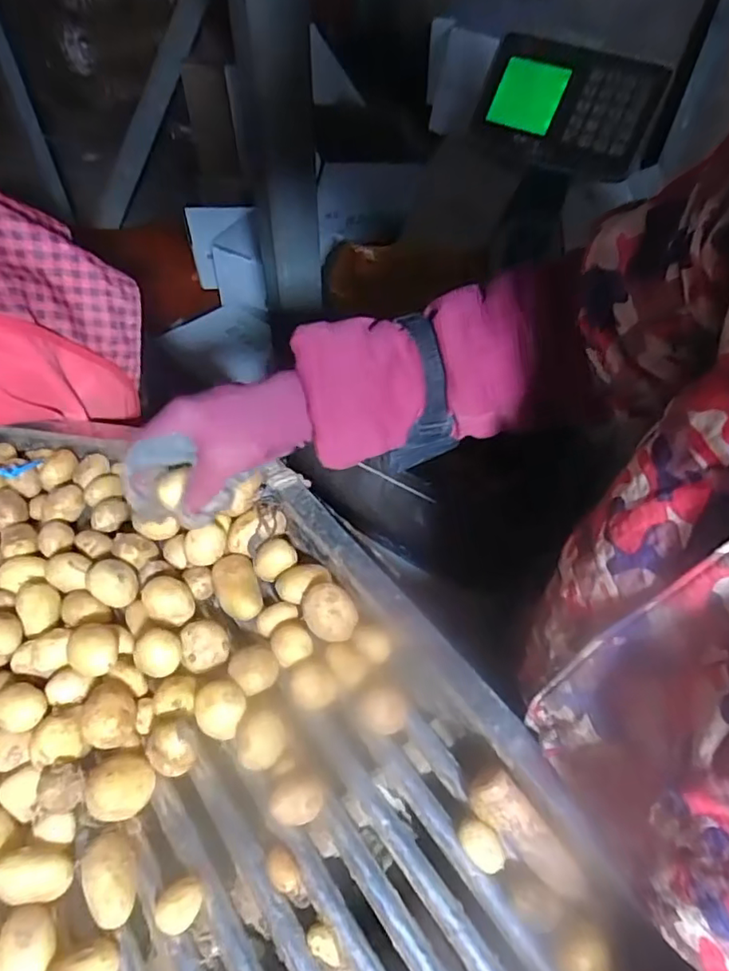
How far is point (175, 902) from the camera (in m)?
0.370
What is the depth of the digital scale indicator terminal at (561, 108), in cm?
72.8
